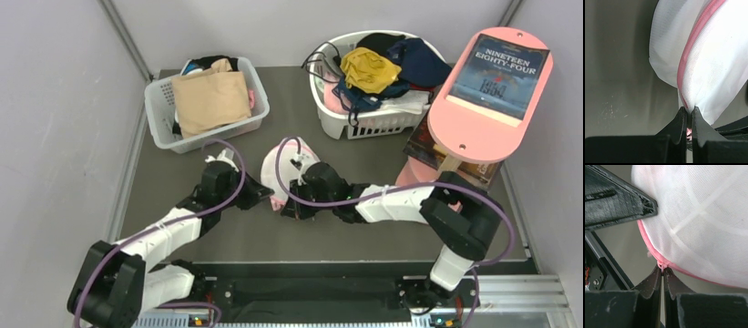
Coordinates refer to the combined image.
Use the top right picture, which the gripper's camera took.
Along the viewing direction, how far away is the pink zip at (690, 45)? 10.9 cm.
Does the ray from the fingers go within 5 cm of the pink zip at (690, 45)? No.
